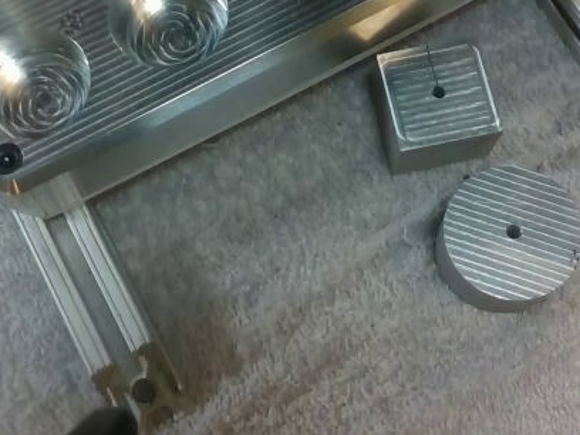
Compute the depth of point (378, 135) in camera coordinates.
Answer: 0.342 m
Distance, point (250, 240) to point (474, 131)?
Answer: 0.094 m
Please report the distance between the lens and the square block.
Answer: 0.314 m
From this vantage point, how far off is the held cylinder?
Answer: not in frame
